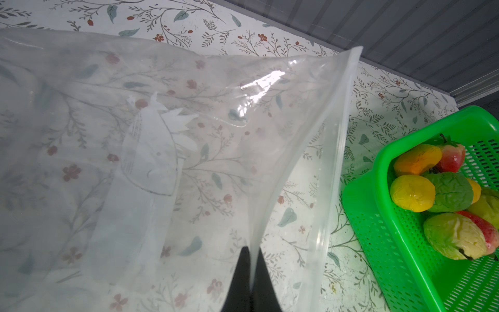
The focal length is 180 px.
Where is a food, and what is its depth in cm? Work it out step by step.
Position in the image: (445, 194)
Opposite edges: (447, 172), (449, 211)
Span in the image = √((449 − 447)² + (211 − 172)²) = 39 px
Physical span ≈ 6.0 cm
Distance = focal length × physical span / span in the image = 180 × 6.0 / 39 = 27.7 cm
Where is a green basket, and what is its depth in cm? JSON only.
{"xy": [378, 243], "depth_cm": 22.9}
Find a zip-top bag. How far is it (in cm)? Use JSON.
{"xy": [189, 135], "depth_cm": 23.7}
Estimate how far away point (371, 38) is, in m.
0.420
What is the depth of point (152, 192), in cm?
20.7
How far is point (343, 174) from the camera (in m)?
0.305
